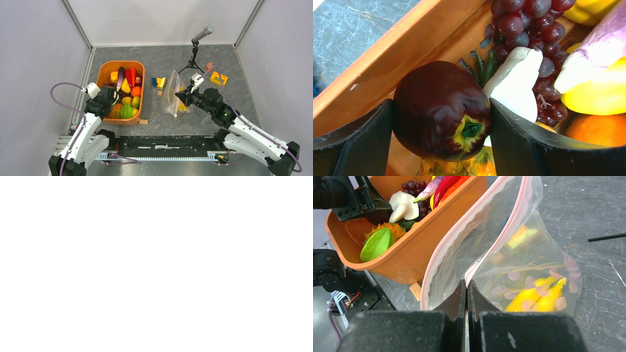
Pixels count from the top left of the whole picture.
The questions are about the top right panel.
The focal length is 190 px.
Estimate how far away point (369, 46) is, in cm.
25.0
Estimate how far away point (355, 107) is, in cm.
13.5
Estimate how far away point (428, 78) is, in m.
0.12
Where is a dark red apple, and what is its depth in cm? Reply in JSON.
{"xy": [439, 110], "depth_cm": 10.8}
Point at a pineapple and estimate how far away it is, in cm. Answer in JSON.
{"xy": [452, 174], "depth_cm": 15.1}
